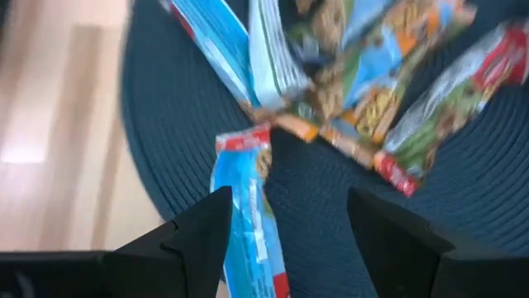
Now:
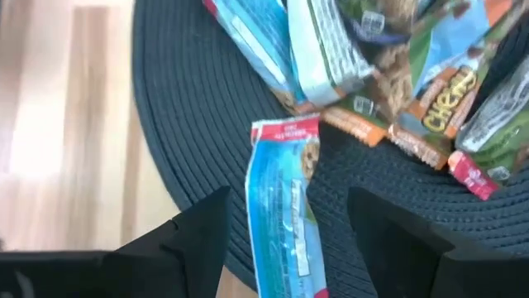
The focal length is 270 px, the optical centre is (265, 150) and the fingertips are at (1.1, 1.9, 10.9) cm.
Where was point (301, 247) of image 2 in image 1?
[259, 236]
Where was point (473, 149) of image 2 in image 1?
[392, 150]
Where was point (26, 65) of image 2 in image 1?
[25, 70]
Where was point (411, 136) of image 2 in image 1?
[348, 140]
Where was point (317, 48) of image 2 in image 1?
[269, 65]
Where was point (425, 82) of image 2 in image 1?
[356, 97]
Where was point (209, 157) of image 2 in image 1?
[183, 161]
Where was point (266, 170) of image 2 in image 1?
[228, 174]
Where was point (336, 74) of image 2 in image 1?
[282, 86]
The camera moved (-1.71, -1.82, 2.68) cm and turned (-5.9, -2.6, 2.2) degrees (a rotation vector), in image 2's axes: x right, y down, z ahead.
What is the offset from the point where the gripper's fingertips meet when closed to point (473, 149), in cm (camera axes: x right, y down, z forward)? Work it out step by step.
In image 1: (392, 150)
Lens distortion: small
Without the rotation = (392, 150) rotated by (5.9, 2.6, -2.2) degrees = (408, 117)
Disparity in x = 408 - 473 = -65 px
Pixels from centre = 408 - 265 = 143 px
Depth = (focal length × move right - pixels from centre × move ahead) / disparity = (270 × (-1.71) - 143 × 2.68) / (-65) = (-461.7 - 383.24) / (-65) = -844.94 / (-65) = 13.0 cm
Right of the camera = (x - centre x) × depth / focal length = (473 - 265) × 13.0 / 270 = 10.0 cm
Down from the camera = (y - centre y) × depth / focal length = (149 - 150) × 13.0 / 270 = 0.0 cm
From the fingertips = (right, down, depth) - fingertips = (10.0, 0.0, 13.0) - (1.1, 1.9, 10.9) = (8.9, -1.9, 2.1) cm
Would the fingertips close on that exact spot? no
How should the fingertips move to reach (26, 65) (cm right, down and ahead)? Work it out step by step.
In image 1: (25, 70)
Lens distortion: small
Without the rotation = (25, 70) rotated by (5.9, 2.6, -2.2) degrees = (35, 52)
Disparity in y = 52 - 65 = -13 px
Pixels from centre = 52 - 150 = -98 px
Depth = (focal length × move down - pixels from centre × move ahead) / disparity = (270 × (-1.82) - (-98) × 2.68) / (-13) = (-491.4 - (-262.64)) / (-13) = -228.76 / (-13) = 17.6 cm
Right of the camera ≈ -15.8 cm
Down from the camera ≈ -5.6 cm
From the fingertips = (right, down, depth) - fingertips = (-15.8, -5.6, 17.6) - (1.1, 1.9, 10.9) = (-16.9, -7.5, 6.7) cm
Would the fingertips close on that exact spot? no
